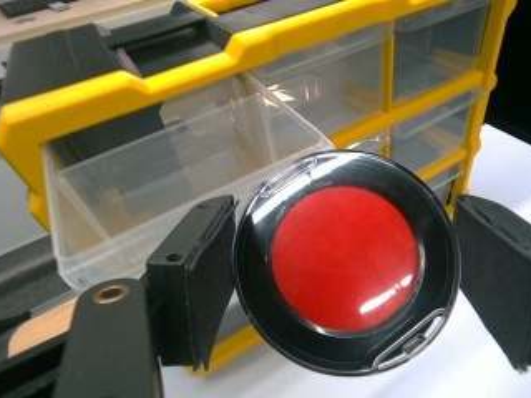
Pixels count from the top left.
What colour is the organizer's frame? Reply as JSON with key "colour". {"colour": "yellow"}
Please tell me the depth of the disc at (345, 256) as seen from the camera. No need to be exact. The range from the camera to the disc at (345, 256) is 79mm.
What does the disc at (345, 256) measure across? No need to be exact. The real-world width of the disc at (345, 256) is close to 50mm.
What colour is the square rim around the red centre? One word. Black (the rim is round)
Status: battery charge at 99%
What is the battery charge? The battery charge is 99%.
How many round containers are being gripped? Just one
